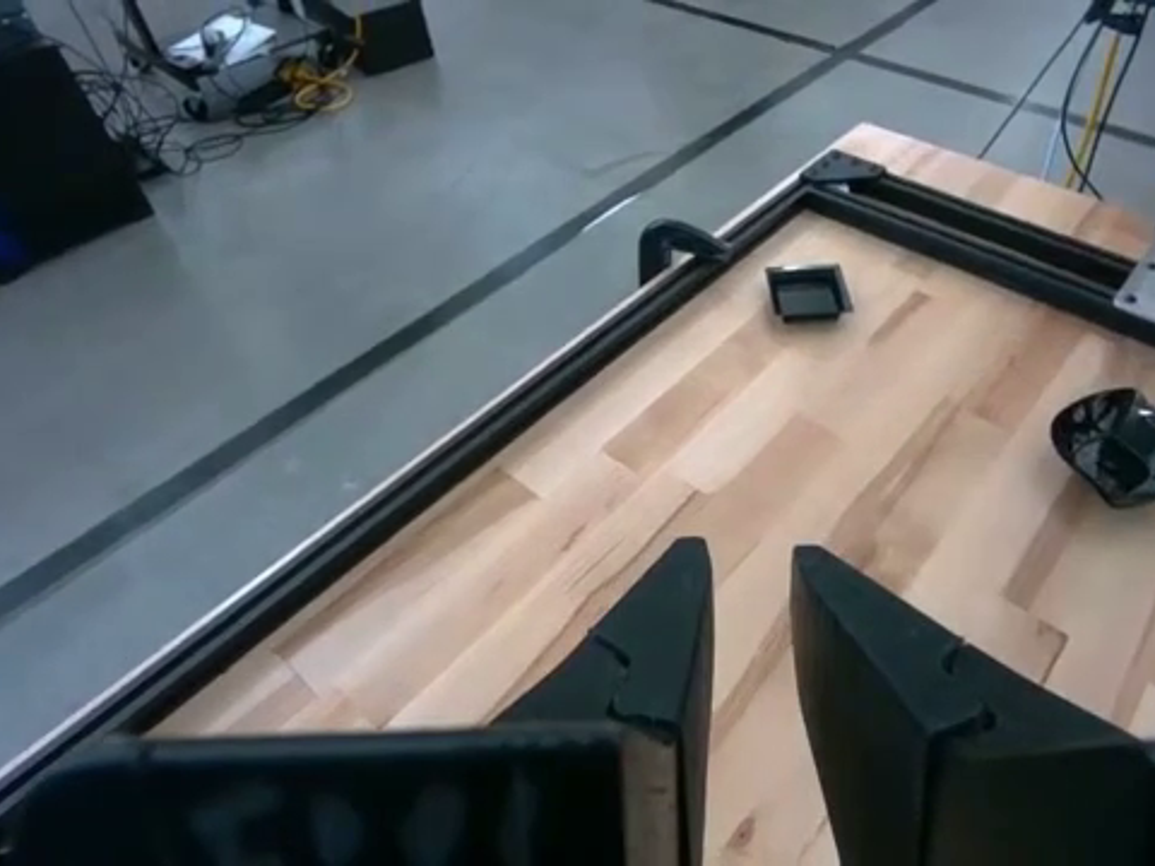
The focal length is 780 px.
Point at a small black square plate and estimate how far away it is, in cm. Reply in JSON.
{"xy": [812, 299], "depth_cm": 62.7}
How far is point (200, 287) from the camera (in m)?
2.122
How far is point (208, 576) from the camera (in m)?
1.488
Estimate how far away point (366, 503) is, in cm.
49.4
